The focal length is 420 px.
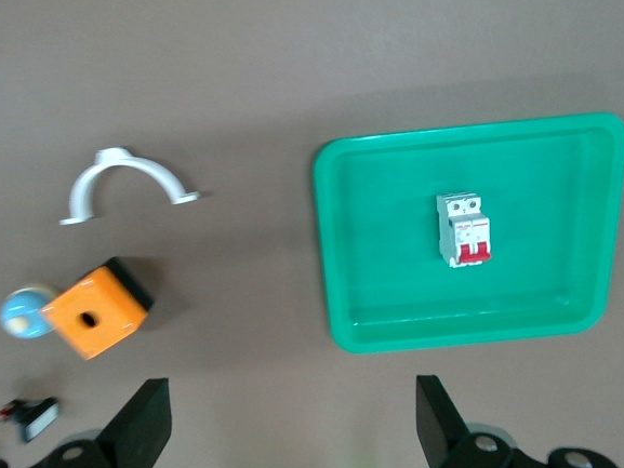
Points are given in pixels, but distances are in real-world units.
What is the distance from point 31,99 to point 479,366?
0.623m

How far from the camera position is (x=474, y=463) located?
0.316 feet

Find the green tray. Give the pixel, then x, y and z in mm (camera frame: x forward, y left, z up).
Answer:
(340, 295), at (496, -33, -73)

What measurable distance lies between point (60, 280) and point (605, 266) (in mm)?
654

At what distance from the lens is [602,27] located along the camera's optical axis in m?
0.416

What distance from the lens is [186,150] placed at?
46.3 cm

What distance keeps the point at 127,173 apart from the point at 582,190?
0.519 metres

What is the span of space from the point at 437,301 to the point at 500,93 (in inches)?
9.97

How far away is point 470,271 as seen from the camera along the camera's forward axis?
1.673 ft

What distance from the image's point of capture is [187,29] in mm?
421

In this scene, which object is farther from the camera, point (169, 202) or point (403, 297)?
point (403, 297)

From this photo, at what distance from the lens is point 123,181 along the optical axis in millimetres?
474

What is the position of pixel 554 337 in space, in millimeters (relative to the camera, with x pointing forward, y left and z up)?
(541, -319, -137)

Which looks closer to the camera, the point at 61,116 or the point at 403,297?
the point at 61,116

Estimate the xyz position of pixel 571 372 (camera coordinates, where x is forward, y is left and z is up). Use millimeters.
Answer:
(559, -354, -189)

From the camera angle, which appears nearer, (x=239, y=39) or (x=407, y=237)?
(x=239, y=39)

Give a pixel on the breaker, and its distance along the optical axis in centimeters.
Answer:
[463,229], 42.4 centimeters

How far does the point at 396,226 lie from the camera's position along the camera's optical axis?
0.491 m

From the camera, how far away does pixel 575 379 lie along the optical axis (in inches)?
22.15
